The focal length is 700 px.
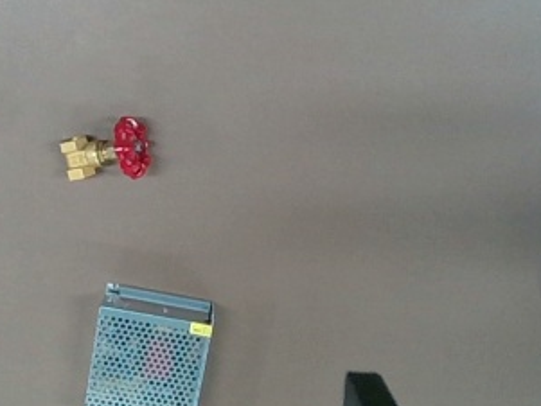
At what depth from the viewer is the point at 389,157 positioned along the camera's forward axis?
0.62 m

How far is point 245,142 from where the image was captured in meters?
0.60

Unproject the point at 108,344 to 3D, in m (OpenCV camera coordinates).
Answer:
(-0.143, 0.124, 0.611)

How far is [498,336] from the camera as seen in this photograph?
67.1cm

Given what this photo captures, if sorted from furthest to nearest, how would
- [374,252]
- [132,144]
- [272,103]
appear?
[374,252] > [272,103] > [132,144]

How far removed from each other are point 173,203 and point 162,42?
0.14 metres

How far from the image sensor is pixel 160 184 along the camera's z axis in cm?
60.7

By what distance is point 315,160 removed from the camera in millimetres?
613

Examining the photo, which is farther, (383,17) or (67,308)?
(67,308)

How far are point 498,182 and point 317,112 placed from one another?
0.17 m

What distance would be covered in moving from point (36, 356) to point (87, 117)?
232 mm

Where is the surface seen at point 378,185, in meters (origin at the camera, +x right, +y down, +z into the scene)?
(0.092, -0.016, 0.624)

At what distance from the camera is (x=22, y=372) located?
0.64 metres

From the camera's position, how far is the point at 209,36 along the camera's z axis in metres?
0.58

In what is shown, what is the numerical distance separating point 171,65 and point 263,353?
27.6cm

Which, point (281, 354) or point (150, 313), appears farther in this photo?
point (281, 354)

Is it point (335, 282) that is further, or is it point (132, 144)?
point (335, 282)

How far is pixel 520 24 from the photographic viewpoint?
597 millimetres

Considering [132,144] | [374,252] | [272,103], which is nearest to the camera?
[132,144]

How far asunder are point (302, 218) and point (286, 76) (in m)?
0.13

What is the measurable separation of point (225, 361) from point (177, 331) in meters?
0.07

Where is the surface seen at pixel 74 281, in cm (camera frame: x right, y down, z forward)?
(-17.8, 7.1, 62.4)

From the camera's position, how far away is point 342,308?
2.136 feet
